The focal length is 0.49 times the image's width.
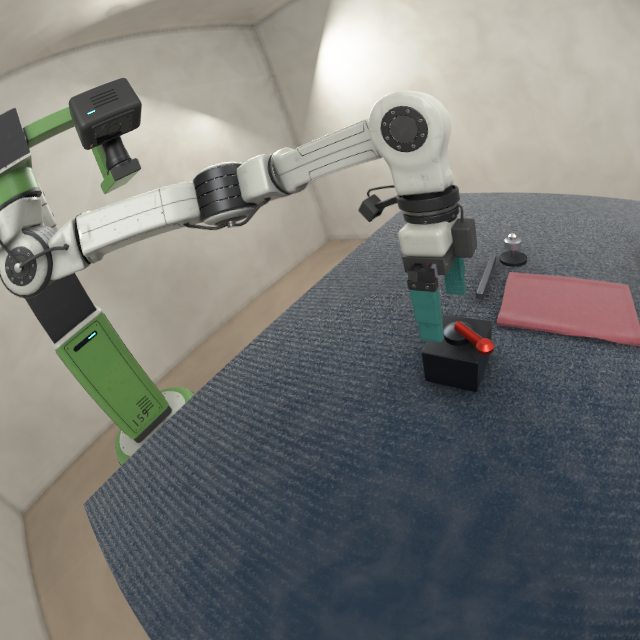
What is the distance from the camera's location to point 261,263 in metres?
2.80

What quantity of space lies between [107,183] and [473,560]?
0.73 meters

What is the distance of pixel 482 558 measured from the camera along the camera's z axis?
0.24 m

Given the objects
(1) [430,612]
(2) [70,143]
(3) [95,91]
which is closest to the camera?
(1) [430,612]

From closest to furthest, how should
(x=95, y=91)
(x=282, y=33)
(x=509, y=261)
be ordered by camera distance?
(x=95, y=91), (x=509, y=261), (x=282, y=33)

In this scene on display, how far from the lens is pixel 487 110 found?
171.2cm

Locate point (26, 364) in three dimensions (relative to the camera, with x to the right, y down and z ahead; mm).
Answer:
(-1879, 285, 1368)

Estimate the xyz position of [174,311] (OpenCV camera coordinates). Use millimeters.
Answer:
(-1107, -65, 2212)

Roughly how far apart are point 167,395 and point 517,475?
44.59 inches

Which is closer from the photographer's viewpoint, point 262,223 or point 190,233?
point 190,233

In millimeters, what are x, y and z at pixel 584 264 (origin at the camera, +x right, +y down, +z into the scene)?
(651, -137, 570)

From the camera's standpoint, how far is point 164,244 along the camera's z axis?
6.798ft

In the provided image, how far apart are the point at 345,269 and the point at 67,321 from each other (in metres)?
0.85

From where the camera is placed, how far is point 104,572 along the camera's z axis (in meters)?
0.89

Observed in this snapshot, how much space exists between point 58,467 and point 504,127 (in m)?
4.08

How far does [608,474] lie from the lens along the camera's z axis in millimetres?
236

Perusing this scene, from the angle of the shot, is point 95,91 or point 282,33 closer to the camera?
point 95,91

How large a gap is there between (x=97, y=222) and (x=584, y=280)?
94.2cm

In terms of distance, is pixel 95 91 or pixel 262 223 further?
pixel 262 223

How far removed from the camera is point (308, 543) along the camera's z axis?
0.32 m

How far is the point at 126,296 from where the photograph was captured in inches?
74.90

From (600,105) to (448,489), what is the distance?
8.306ft

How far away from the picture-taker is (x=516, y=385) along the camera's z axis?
1.345ft
